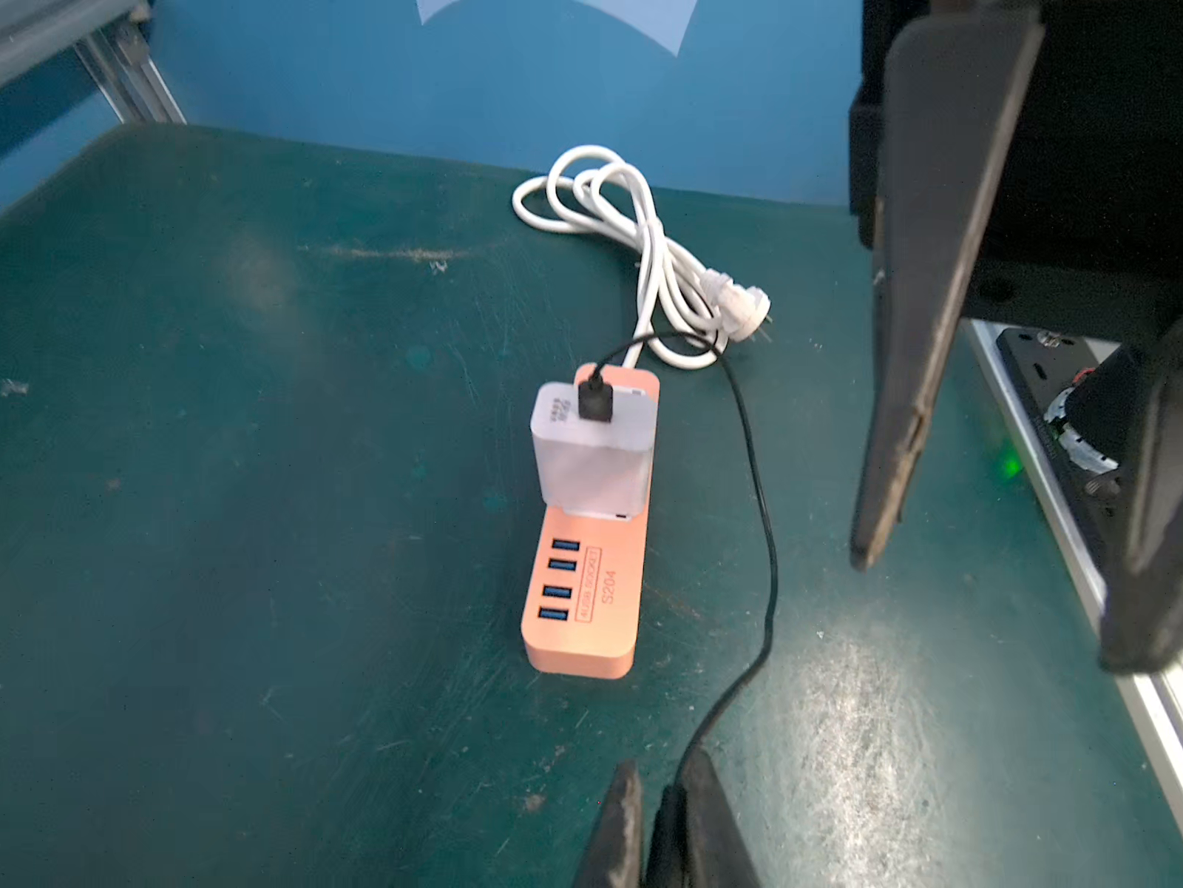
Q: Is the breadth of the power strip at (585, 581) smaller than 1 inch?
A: no
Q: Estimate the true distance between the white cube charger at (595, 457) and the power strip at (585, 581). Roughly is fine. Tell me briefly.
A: Straight-line distance, the white cube charger at (595, 457) to the power strip at (585, 581): 5 centimeters.
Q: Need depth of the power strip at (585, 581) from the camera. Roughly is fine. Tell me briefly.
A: The estimated depth of the power strip at (585, 581) from the camera is 22 centimeters.
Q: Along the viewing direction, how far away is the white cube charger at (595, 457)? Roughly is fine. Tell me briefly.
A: In camera coordinates, the white cube charger at (595, 457) has a depth of 21 centimeters.
